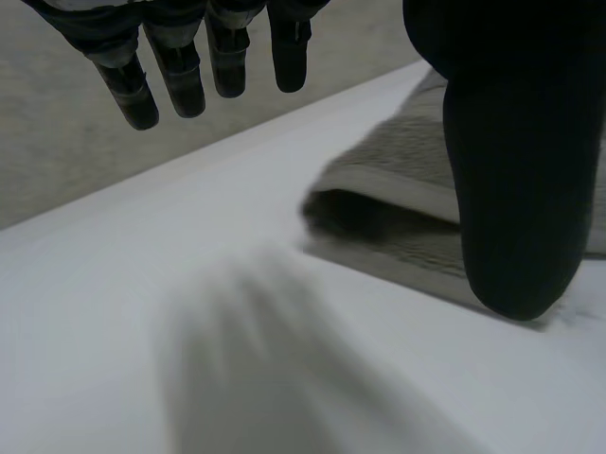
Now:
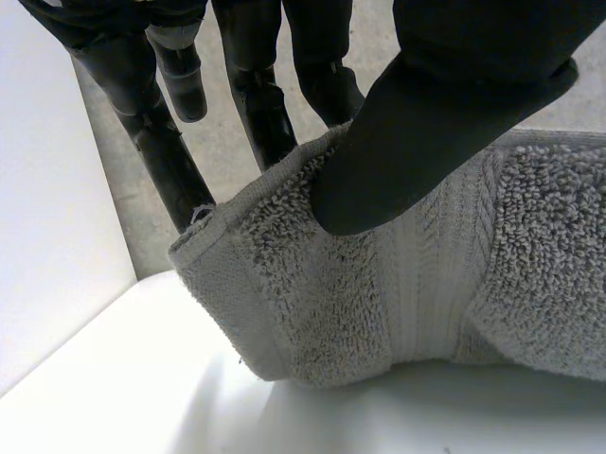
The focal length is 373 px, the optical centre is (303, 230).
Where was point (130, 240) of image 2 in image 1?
out of view
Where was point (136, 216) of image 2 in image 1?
out of view
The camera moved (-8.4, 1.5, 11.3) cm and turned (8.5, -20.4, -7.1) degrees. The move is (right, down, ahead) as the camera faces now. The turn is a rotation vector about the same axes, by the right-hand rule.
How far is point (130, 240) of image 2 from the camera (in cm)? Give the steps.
Same point in image 1: out of view, so can't triangulate
Estimated depth ≈ 61.9 cm
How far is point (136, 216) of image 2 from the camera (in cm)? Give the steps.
Same point in image 1: out of view, so can't triangulate
Estimated depth ≈ 61.2 cm
